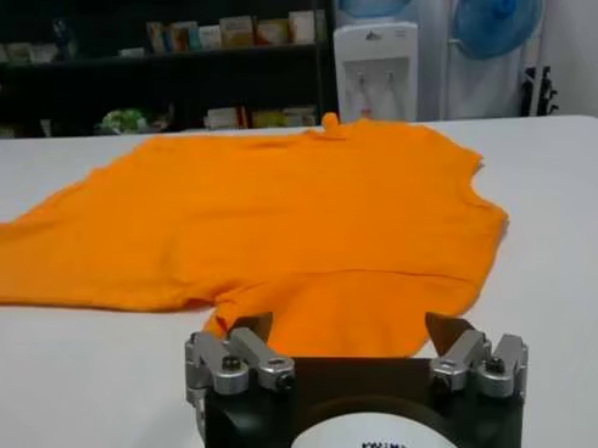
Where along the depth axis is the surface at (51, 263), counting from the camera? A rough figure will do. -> approximately 40 cm
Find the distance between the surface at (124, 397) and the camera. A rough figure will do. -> approximately 25 cm
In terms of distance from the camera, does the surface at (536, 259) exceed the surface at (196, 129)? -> nope
